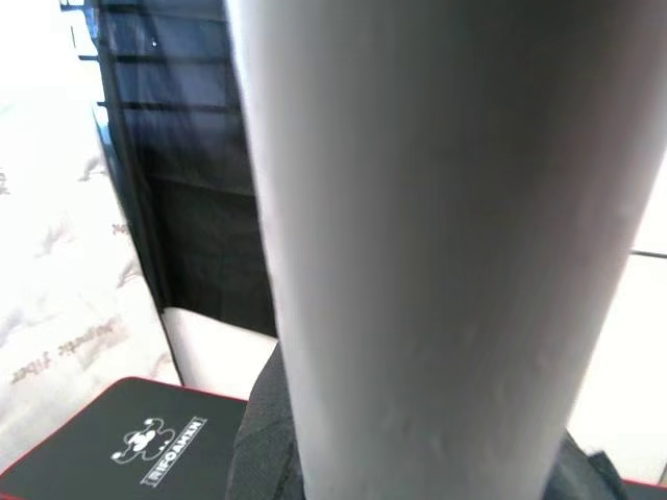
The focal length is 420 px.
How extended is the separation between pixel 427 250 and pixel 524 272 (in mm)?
16

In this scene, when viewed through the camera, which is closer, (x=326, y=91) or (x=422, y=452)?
(x=326, y=91)

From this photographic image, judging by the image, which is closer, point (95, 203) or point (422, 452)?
point (422, 452)

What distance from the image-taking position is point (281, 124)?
6.7 centimetres

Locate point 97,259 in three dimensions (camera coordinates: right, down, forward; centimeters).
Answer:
(-47.8, 3.1, 85.0)

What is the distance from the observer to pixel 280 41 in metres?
0.06

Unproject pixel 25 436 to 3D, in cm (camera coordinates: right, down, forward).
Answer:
(-47.1, 29.3, 64.5)

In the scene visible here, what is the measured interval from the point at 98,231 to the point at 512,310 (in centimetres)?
93.0

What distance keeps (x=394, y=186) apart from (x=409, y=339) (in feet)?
0.09

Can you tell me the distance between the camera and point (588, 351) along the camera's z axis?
8.5 cm

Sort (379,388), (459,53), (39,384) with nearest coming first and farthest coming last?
1. (459,53)
2. (379,388)
3. (39,384)

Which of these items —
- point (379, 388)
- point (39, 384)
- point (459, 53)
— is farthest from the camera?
point (39, 384)

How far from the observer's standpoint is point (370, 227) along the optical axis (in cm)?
6.6

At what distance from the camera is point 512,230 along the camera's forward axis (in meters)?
0.06

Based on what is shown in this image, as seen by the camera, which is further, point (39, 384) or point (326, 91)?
point (39, 384)

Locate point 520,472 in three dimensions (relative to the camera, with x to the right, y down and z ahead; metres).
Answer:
(0.039, 0.047, 0.088)

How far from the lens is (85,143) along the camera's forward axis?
0.80 meters

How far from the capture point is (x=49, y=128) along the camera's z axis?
72.4 centimetres

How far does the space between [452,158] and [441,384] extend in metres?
0.04

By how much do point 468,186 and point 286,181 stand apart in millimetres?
29

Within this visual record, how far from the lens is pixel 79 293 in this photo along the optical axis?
2.604 ft

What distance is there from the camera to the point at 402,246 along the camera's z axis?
0.217 feet

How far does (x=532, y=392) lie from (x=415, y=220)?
0.04 metres
